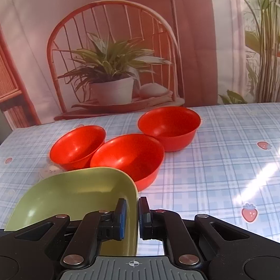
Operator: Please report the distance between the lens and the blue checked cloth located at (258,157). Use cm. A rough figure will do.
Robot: 31
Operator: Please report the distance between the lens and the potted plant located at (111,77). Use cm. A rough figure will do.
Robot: 58
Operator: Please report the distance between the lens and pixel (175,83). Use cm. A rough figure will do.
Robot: 59
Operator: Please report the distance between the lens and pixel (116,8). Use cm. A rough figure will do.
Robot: 45
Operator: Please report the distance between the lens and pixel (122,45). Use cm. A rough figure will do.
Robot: 52
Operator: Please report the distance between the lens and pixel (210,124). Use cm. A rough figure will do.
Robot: 42
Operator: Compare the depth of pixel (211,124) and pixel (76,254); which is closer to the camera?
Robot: pixel (76,254)
